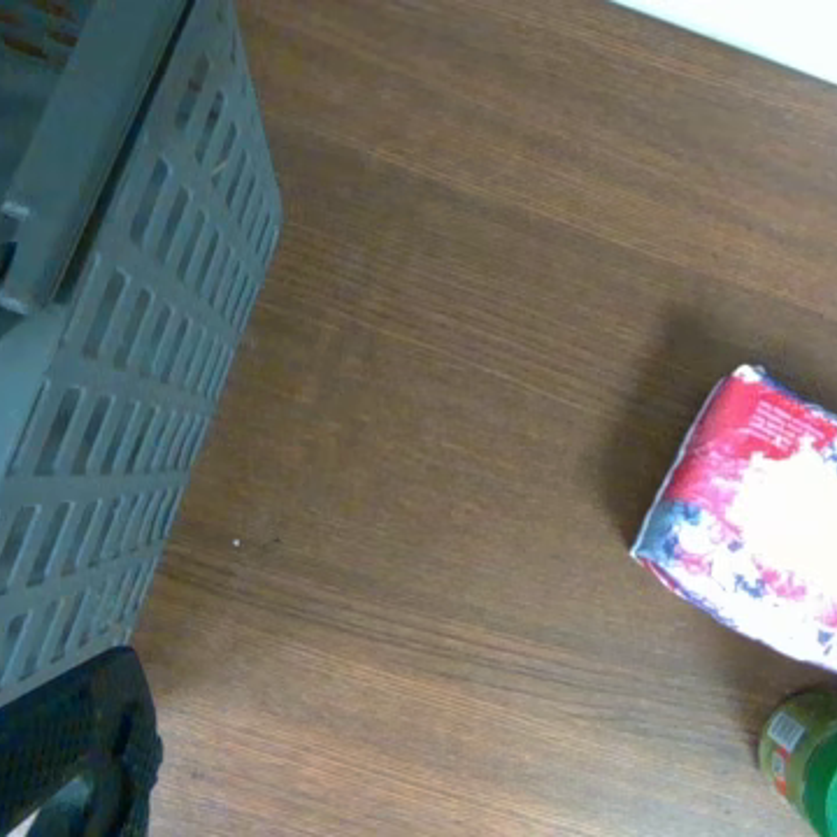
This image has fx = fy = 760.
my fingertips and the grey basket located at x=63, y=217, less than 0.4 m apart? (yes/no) Yes
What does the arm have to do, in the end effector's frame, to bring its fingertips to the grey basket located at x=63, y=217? 0.104 m left / 0.039 m up / 0.099 m forward
